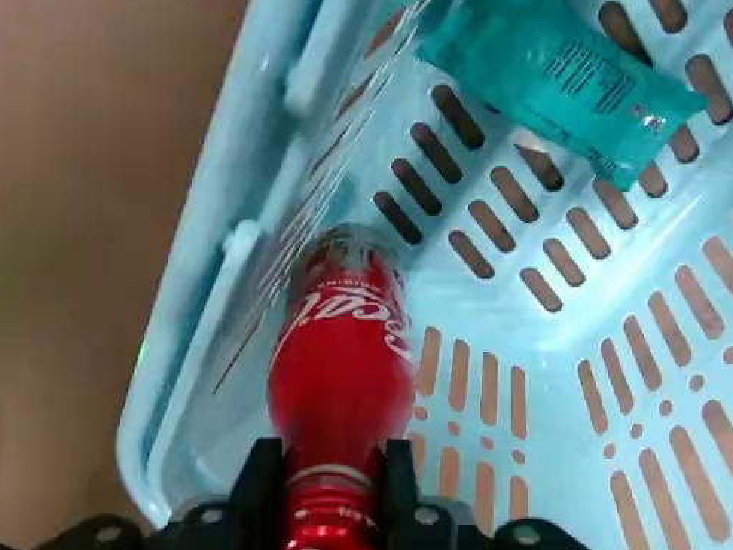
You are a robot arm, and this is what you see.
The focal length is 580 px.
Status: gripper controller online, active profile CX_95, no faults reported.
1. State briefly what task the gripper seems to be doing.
Picking or placing a bottle in a basket
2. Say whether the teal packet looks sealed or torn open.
Sealed
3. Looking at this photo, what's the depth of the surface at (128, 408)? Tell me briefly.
Approximately 17.4 centimeters.
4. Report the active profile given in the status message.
CX_95
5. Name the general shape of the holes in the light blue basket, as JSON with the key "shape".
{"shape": "elongated rounded slots"}
